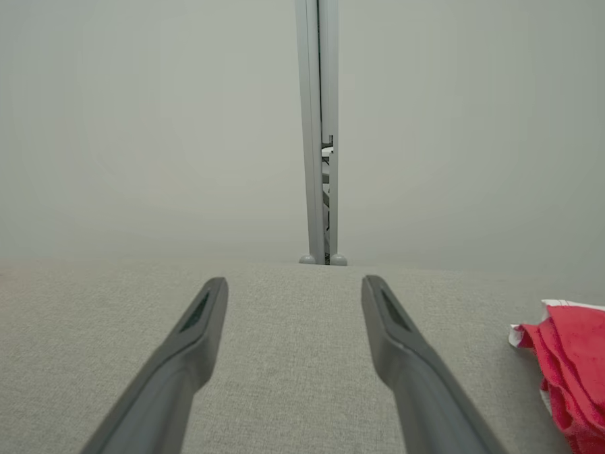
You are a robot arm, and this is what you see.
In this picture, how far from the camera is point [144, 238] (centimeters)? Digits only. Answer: 81.8
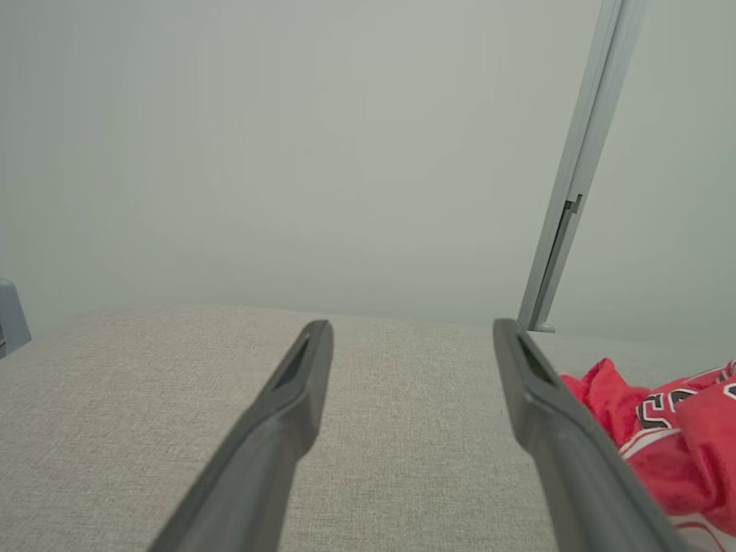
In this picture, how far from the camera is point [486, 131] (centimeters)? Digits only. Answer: 65.5
